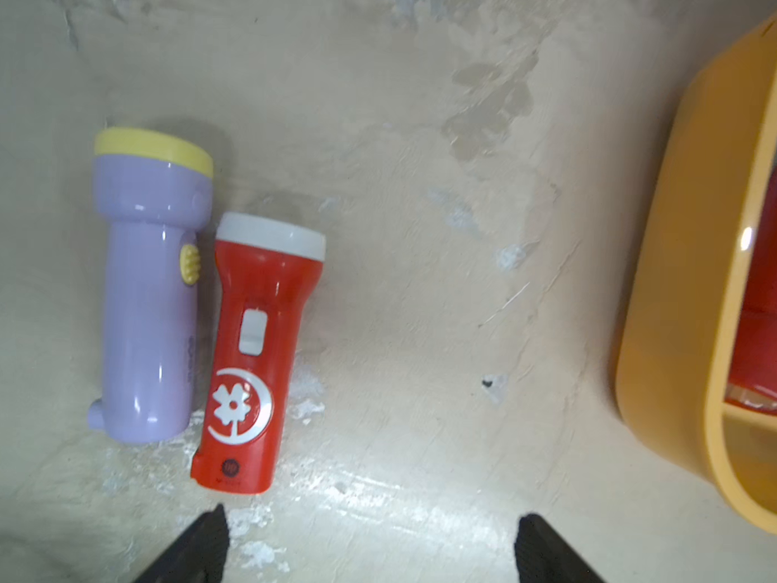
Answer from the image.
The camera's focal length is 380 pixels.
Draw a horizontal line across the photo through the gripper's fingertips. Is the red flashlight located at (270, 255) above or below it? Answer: In the photo, the red flashlight located at (270, 255) is above the gripper's fingertips.
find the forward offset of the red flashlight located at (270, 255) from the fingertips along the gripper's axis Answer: The red flashlight located at (270, 255): 0.085 m.
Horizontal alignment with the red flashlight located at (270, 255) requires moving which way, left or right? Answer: Left for the red flashlight located at (270, 255).
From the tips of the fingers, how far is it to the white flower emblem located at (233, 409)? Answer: roughly 0.092 m
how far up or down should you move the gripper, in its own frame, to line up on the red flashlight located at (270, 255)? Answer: Estimate: 0.043 m up.
